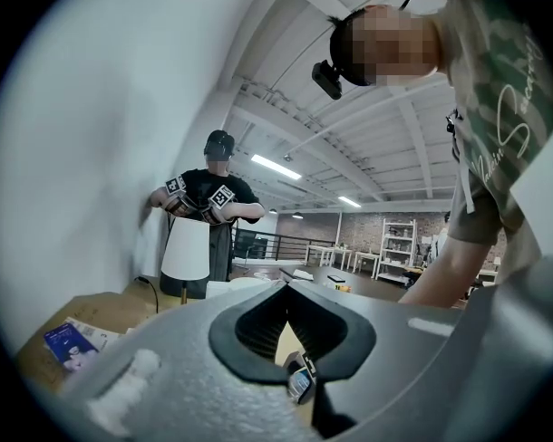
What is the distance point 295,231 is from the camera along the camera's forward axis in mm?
5588

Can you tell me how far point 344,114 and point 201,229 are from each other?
2437mm

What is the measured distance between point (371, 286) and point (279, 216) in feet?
16.158

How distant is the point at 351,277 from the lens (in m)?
1.543

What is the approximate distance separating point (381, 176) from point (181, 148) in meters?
4.226

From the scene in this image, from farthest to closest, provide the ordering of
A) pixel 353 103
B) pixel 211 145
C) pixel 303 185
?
1. pixel 303 185
2. pixel 353 103
3. pixel 211 145

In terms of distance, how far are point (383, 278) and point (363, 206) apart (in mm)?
2571

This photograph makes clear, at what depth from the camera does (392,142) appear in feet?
5.916

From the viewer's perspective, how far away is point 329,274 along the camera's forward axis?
150.9 centimetres

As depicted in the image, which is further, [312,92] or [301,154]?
[301,154]

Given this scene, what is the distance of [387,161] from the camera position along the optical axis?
93.49 inches

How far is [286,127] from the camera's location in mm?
1880

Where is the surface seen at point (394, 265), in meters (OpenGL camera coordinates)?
(3.629, -1.420, -3.306)

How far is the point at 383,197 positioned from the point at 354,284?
4.237 metres

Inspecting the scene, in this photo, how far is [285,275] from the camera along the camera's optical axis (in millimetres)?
1292

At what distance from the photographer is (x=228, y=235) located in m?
0.695

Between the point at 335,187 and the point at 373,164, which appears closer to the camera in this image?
the point at 373,164

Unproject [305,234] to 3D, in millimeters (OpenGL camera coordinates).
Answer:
(1139, -529, -5382)

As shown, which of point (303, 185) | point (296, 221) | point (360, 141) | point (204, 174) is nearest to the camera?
point (204, 174)

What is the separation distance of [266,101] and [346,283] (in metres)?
2.708

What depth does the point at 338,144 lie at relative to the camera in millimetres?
2410

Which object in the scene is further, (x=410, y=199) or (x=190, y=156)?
(x=410, y=199)

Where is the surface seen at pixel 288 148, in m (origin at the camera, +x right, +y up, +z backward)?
(0.277, 1.692, -2.970)
